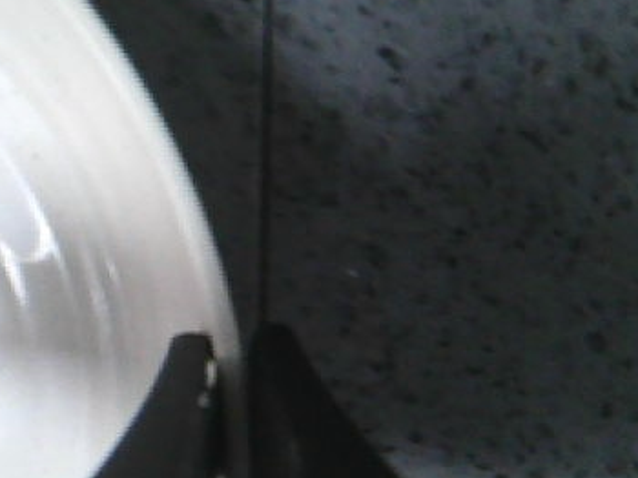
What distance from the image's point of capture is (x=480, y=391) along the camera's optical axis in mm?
151

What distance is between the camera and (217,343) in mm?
131

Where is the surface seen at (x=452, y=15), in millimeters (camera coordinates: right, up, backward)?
(20, 34, -137)

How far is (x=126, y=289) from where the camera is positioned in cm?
14.0

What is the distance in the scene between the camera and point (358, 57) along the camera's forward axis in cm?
13.8

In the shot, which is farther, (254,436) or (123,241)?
(123,241)

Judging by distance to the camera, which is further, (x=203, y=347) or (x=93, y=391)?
(x=93, y=391)

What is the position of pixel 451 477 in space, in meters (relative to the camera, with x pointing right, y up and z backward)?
(0.021, -0.038, -0.154)

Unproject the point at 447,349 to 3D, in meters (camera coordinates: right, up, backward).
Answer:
(0.020, -0.017, -0.149)

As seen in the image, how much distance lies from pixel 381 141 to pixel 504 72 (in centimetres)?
2.1

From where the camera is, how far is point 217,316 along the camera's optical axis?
0.133 m

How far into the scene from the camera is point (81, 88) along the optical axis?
0.131 m

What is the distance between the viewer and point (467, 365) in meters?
0.150

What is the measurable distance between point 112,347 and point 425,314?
0.050m

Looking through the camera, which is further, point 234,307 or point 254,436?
point 234,307

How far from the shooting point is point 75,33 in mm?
128

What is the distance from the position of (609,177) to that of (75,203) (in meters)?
0.082

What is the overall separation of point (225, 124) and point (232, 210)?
14 millimetres

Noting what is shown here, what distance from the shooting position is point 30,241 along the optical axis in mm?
140

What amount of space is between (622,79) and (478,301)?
4.0 cm

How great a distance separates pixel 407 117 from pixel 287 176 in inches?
0.82
